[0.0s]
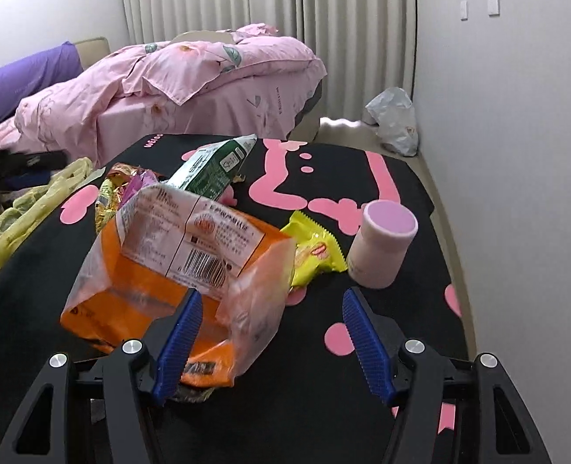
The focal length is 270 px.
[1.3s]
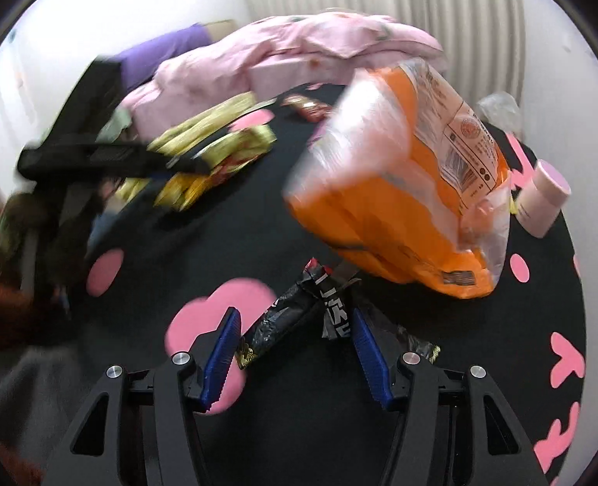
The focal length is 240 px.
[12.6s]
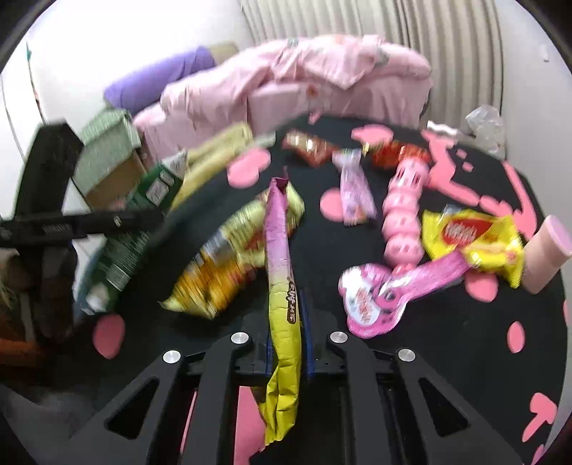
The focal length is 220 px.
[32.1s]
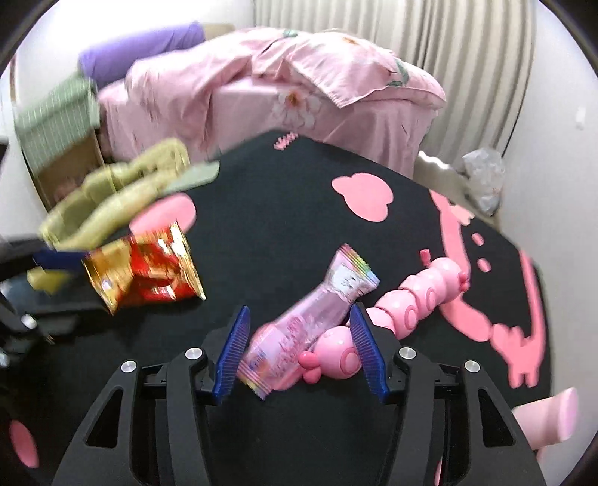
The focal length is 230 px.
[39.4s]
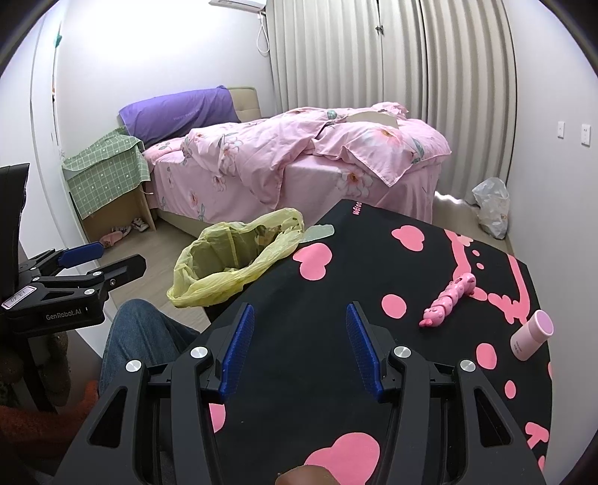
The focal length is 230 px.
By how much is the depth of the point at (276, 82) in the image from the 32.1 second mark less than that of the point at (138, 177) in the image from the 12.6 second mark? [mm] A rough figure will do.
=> 1266 mm
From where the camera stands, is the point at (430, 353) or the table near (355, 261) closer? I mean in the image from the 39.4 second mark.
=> the point at (430, 353)
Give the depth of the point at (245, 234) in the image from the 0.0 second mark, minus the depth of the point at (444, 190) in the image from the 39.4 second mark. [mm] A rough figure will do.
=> -1708 mm
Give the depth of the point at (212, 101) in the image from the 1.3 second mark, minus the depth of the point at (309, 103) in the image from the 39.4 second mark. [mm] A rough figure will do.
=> -1529 mm
